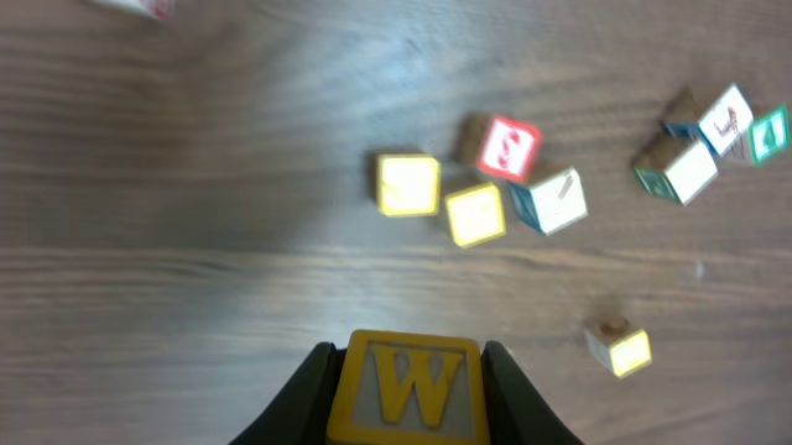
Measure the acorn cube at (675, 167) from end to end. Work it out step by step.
True span ≈ 4.3 cm
Endpoints: (652, 143), (699, 192)
Apparent span = √((699 - 652)² + (192 - 143)²) = 68 px
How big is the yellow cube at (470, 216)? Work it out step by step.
True span ≈ 3.2 cm
Endpoints: (449, 222), (502, 208)
Apparent span = √((502 - 449)² + (222 - 208)²) = 55 px
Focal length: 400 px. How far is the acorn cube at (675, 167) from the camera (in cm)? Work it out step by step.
Distance = focal length · true span / apparent span = 400 · 4.3 / 68 = 25.3 cm
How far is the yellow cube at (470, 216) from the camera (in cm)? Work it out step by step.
Distance = focal length · true span / apparent span = 400 · 3.2 / 55 = 23.3 cm
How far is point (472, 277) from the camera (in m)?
0.28
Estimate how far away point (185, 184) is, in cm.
21.4
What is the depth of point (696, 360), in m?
0.36
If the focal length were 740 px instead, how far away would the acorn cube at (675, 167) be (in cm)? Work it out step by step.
Distance = focal length · true span / apparent span = 740 · 4.3 / 68 = 46.8 cm
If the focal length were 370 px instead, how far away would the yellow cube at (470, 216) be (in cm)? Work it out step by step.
Distance = focal length · true span / apparent span = 370 · 3.2 / 55 = 21.5 cm
